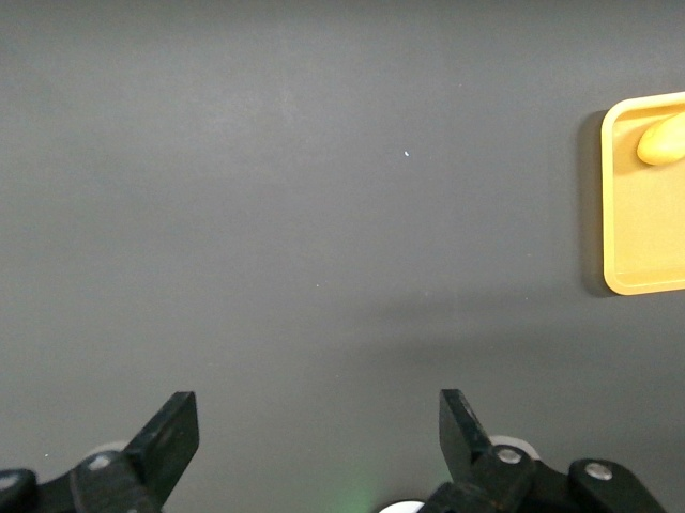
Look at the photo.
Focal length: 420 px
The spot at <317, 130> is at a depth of 0.57 m.
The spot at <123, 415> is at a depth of 0.65 m.
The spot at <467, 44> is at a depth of 0.55 m.
